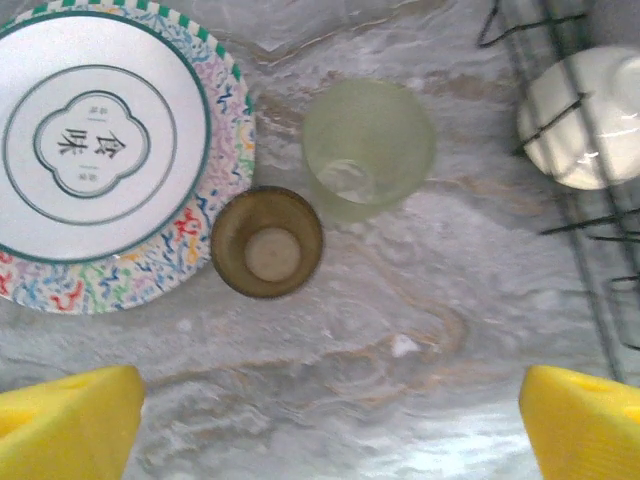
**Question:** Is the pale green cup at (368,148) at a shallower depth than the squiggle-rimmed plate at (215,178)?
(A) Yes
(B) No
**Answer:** (A)

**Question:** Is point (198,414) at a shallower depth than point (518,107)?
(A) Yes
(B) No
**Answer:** (A)

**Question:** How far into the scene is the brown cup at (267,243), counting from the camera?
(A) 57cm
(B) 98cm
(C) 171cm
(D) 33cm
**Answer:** (D)

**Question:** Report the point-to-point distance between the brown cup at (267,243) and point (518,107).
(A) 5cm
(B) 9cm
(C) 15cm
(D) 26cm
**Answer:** (D)

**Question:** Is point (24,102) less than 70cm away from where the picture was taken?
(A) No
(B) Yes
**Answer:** (B)

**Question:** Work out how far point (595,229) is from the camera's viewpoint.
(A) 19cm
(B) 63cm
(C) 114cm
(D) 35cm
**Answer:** (D)

